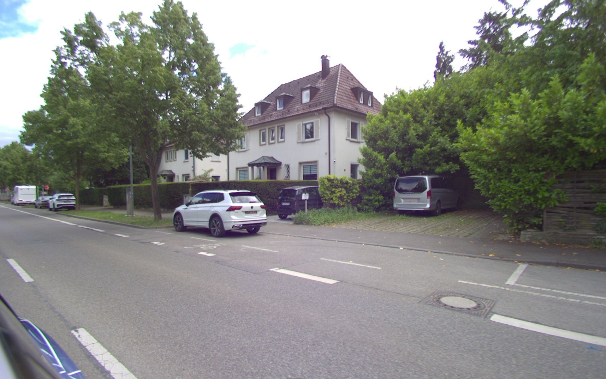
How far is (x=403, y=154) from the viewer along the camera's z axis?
16370 mm

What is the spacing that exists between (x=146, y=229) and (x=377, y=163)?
1131 centimetres

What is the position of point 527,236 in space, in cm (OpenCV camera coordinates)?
(587, 119, 808)

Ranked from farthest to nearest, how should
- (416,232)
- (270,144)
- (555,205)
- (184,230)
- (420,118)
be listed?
(270,144) → (420,118) → (184,230) → (416,232) → (555,205)

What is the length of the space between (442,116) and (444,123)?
0.53 m

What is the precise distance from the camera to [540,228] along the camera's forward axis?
27.1ft

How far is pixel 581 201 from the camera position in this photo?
7451 millimetres

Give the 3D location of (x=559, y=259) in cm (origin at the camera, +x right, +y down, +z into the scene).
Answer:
(529, 140, 638)

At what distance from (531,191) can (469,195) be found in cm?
1068

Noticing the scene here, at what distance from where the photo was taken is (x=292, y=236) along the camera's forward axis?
11.2m

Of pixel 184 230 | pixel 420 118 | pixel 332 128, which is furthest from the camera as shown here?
pixel 332 128

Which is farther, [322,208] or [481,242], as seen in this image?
[322,208]

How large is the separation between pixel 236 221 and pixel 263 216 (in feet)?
4.01

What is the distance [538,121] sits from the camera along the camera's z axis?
7.12m

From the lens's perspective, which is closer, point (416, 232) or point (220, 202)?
point (416, 232)

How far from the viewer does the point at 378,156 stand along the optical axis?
15226 millimetres

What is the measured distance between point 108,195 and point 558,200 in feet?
113

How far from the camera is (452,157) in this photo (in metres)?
15.4

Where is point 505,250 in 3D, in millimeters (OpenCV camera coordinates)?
(4924, 1444, 7479)

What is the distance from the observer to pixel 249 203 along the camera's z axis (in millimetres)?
11123

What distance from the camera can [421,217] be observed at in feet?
48.0

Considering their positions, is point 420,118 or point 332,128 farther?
point 332,128

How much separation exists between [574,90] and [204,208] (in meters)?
10.9
